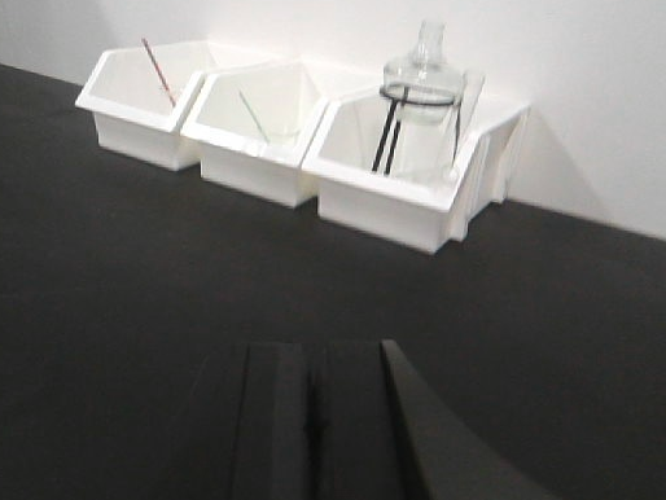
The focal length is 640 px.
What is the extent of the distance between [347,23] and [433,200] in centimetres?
34.5

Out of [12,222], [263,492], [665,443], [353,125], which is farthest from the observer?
[353,125]

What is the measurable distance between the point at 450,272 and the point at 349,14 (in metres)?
0.393

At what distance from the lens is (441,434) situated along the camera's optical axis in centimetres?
8.8

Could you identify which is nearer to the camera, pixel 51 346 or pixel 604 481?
pixel 604 481

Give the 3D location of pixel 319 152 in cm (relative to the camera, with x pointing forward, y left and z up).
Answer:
(62.6, 1.3, 9.6)

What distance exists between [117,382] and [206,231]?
230mm

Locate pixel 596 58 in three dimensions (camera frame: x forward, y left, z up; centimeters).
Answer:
(67.7, -27.8, 20.2)

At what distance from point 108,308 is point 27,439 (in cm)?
13.5

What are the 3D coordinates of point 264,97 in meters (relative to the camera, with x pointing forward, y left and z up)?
(0.784, 0.084, 0.189)

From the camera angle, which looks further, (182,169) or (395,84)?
(182,169)

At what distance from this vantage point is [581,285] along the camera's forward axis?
58.1 cm

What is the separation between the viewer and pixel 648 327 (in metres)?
0.527

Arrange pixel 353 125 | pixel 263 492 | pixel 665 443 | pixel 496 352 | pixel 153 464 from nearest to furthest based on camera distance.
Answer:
1. pixel 263 492
2. pixel 153 464
3. pixel 665 443
4. pixel 496 352
5. pixel 353 125

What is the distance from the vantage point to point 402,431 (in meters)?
0.090

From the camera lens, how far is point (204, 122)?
2.306 ft

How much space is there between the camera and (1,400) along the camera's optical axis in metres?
0.373

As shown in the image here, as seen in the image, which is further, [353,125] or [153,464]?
[353,125]

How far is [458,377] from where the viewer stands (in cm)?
44.0

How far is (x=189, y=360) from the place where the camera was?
1.393ft

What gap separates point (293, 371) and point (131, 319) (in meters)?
0.385

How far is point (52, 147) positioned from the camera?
2.551 ft

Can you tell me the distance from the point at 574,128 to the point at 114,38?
71.2cm
